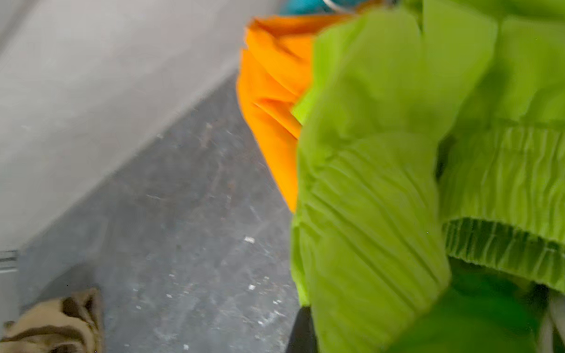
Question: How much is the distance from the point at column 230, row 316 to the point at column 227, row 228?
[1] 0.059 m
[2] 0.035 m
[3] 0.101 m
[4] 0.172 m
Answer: 3

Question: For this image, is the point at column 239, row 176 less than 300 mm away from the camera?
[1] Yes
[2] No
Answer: 2

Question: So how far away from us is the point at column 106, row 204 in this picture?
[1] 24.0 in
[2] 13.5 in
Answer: 1

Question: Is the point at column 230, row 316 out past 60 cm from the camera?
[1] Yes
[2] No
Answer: 2

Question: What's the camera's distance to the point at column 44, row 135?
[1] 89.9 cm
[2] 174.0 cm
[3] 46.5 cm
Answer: 3

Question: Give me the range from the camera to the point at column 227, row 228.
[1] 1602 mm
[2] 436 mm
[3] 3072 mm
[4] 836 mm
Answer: 2

